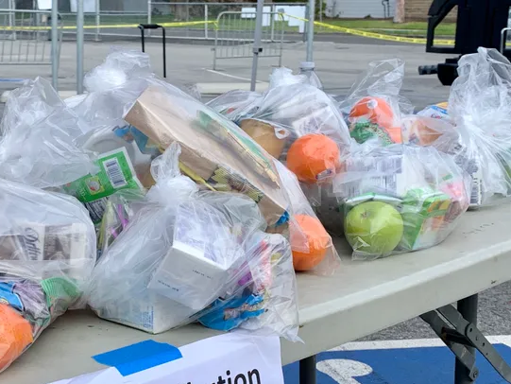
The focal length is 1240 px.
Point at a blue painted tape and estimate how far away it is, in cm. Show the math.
Location: (139, 357)
Endpoints: (94, 360), (179, 351)
Span in pixels = √((179 − 94)² + (360 − 351)²) = 85 px
True span ≈ 7.6 cm
Depth = focal length × true span ÷ span in pixels = 1240 × 7.6 ÷ 85 = 110.9 cm
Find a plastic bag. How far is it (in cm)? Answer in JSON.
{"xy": [10, 235], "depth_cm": 115.8}
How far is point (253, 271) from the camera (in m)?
1.14
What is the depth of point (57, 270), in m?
1.15
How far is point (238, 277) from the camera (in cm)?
114.1
